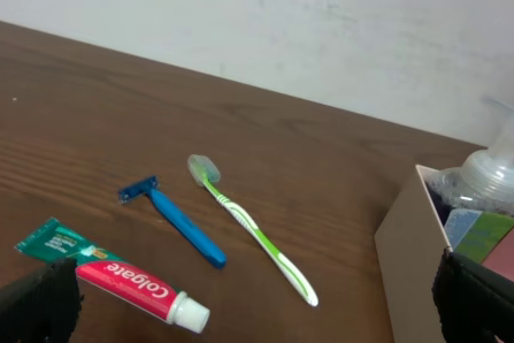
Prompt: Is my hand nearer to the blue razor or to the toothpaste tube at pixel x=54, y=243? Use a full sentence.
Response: In the comparison of the blue razor and the toothpaste tube, the gripper's nearest is the toothpaste tube.

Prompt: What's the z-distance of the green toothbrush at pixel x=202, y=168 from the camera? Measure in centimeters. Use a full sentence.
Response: The distance from the camera to the green toothbrush is 38.5 cm.

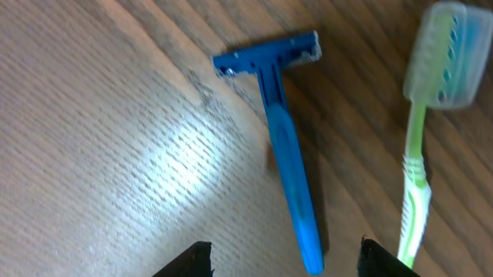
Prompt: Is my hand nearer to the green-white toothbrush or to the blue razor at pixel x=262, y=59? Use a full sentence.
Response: In the comparison of the green-white toothbrush and the blue razor, the gripper's nearest is the blue razor.

